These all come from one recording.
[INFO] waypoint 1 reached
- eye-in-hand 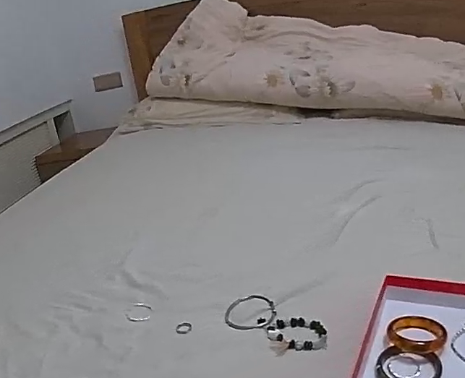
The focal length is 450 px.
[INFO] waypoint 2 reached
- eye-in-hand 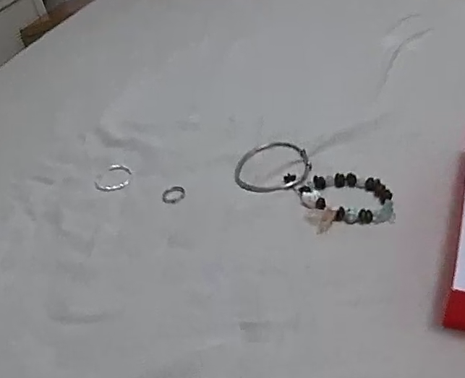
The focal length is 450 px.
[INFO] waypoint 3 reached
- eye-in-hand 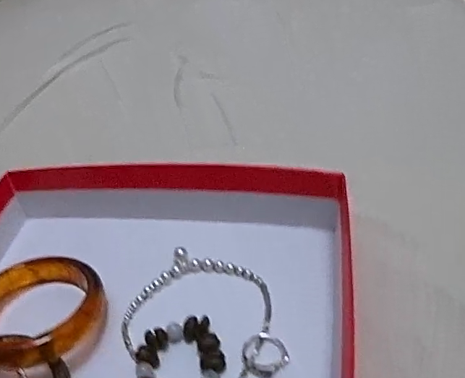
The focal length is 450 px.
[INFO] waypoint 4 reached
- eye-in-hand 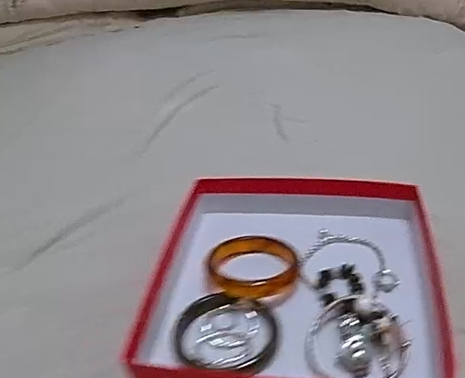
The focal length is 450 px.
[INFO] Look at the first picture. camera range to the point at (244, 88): 1.6 m
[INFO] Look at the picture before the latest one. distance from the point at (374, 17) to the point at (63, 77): 0.4 m
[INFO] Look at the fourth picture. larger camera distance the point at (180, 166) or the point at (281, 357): the point at (180, 166)
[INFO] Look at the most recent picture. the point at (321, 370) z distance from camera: 0.3 m
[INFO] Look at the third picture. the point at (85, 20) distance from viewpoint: 0.7 m
